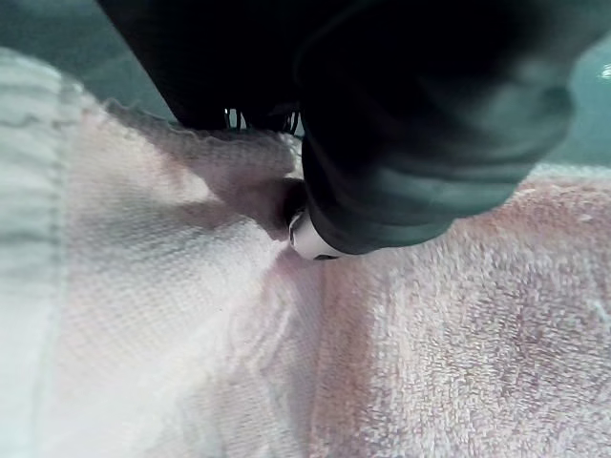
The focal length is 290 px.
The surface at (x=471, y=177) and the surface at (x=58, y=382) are 17.0 cm apart.
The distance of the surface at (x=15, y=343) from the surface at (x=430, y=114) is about 16.3 cm.
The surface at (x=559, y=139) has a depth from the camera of 6.2 cm.
